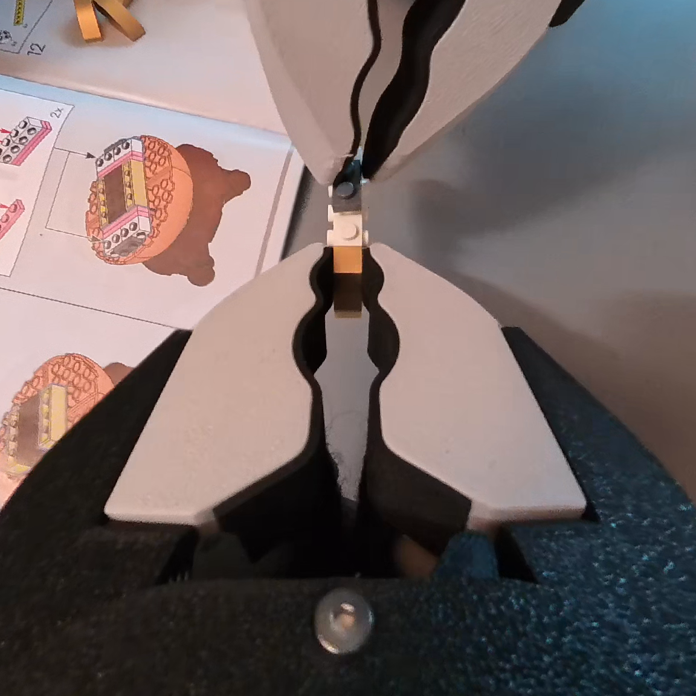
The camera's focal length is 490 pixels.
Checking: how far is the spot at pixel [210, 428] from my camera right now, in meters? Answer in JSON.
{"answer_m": 0.078}
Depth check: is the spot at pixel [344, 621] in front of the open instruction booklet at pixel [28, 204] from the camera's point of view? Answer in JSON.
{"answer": true}
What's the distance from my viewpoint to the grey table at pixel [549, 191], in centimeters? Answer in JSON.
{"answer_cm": 21.6}
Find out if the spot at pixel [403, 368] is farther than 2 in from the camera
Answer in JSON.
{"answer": true}
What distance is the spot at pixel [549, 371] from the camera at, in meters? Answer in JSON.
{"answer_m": 0.086}
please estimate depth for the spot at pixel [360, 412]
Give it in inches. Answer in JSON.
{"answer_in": 7.6}
